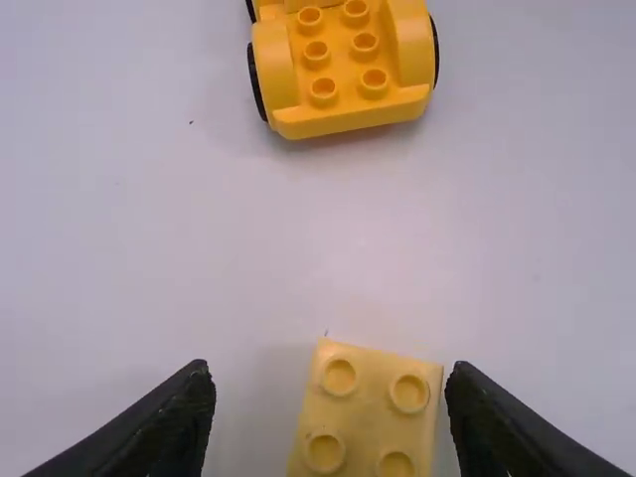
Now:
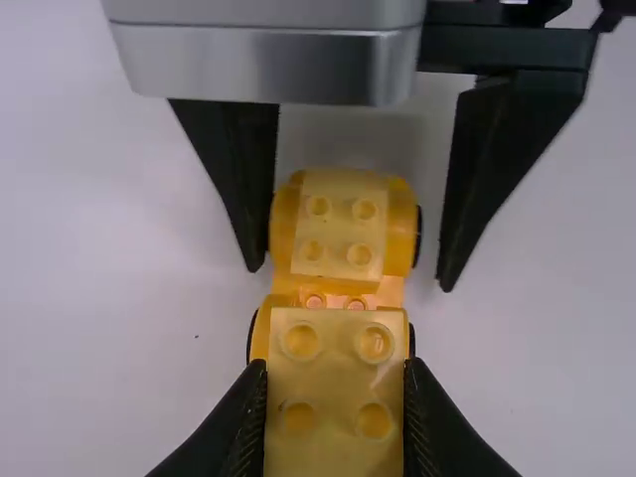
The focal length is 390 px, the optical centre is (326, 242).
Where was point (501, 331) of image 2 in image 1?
[516, 47]
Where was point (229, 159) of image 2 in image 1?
out of view
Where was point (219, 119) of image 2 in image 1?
out of view
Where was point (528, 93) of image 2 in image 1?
out of view
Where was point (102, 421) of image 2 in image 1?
[96, 234]
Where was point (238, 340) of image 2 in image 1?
[240, 119]
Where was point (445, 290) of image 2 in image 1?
moved
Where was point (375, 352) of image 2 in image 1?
moved
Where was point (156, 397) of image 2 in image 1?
[156, 195]
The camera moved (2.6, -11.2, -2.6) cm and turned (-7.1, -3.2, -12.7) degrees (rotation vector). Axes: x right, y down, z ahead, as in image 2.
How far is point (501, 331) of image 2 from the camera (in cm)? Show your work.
In image 1: (516, 47)
Lens distortion: small
Corrected for the turn = (516, 47) rotated by (7.1, 3.2, 12.7) degrees = (606, 30)
Parallax in y = 30 - 331 = -301 px
Pixels from centre = 30 - 242 = -212 px
Depth = (focal length * move down - pixels from centre * move ahead) / parallax = (390 * (-11.2) - (-212) * (-2.6)) / (-301) = (-4368 - 551.2) / (-301) = -4919.2 / (-301) = 16.3 cm
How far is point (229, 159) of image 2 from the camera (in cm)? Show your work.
In image 1: out of view, so can't triangulate
Depth by eye ~ 12.2 cm
